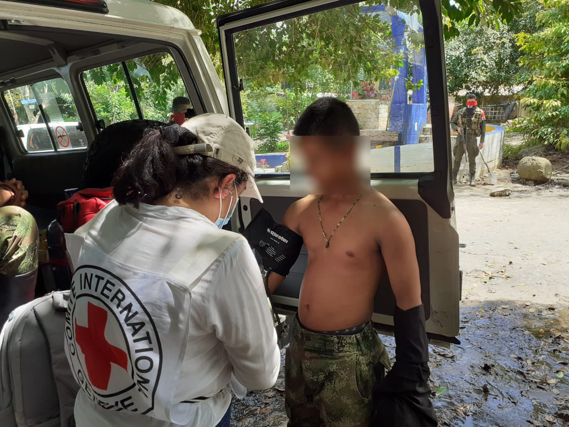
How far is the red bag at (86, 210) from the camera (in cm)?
213.1
